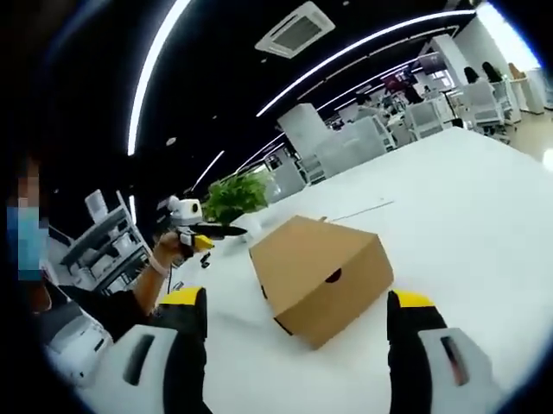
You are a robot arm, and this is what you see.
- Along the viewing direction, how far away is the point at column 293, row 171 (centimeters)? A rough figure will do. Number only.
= 191
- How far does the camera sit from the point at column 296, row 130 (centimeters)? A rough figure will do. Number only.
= 378
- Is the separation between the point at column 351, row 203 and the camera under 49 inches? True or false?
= true
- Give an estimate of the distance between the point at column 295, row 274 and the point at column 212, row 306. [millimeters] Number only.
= 266
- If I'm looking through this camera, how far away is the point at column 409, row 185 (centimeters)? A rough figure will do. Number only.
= 44
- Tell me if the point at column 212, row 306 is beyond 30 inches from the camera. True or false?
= false
